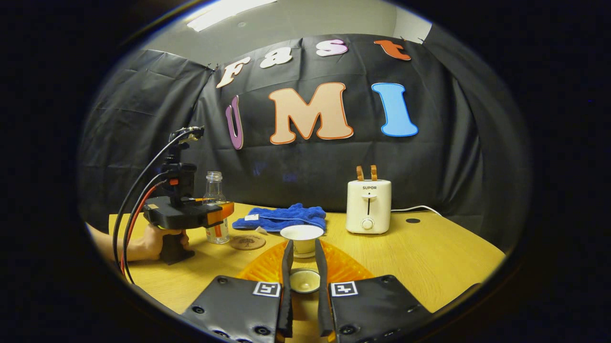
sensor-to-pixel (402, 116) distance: 50.3 cm.
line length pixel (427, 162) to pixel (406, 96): 34.5 cm.
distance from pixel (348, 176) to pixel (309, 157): 19.3 cm.
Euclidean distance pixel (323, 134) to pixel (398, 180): 38.2 cm.
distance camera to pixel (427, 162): 47.8 cm.
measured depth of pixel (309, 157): 65.8 cm.
